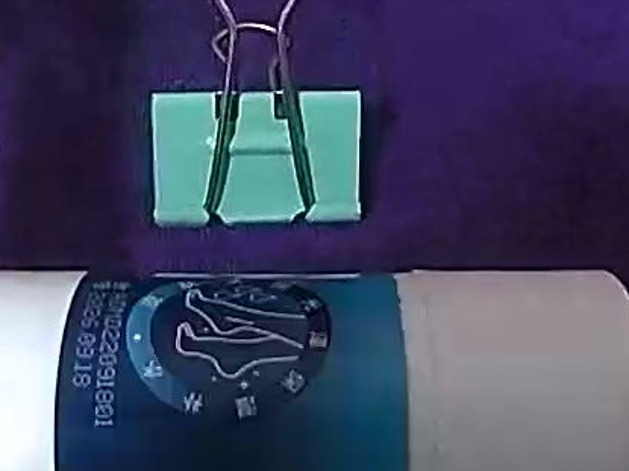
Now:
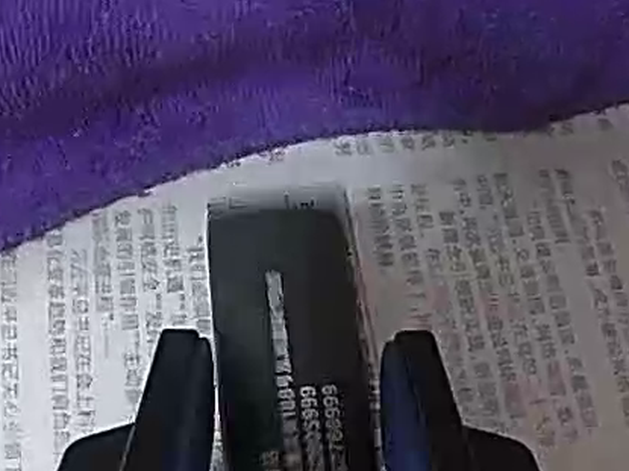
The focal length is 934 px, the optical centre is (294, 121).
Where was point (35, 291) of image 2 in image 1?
out of view
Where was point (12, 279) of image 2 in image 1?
out of view
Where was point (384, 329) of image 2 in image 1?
out of view
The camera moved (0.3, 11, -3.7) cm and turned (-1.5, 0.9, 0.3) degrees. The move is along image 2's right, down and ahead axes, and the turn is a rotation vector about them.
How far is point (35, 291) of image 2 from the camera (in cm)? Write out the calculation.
In image 1: out of view, so can't triangulate
Estimated depth ~ 14.9 cm
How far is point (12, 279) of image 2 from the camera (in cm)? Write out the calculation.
In image 1: out of view, so can't triangulate
Estimated depth ~ 15.0 cm
